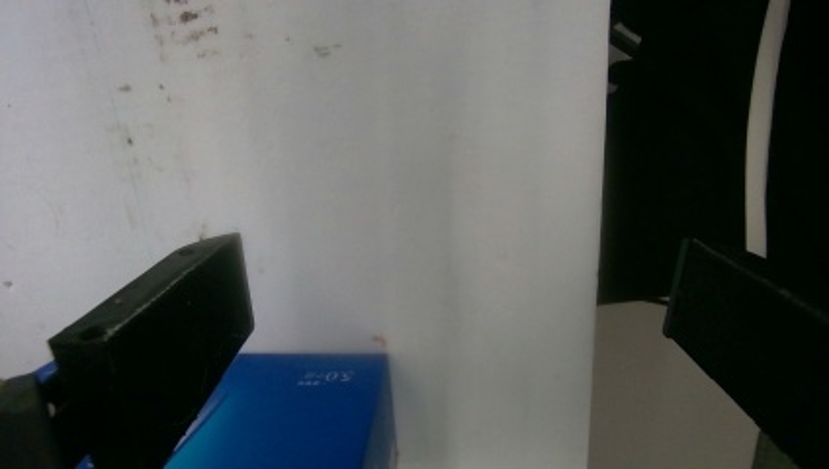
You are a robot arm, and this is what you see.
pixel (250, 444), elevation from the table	9 centimetres.
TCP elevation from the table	16 centimetres.
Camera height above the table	26 centimetres.
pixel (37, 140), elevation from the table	0 centimetres.
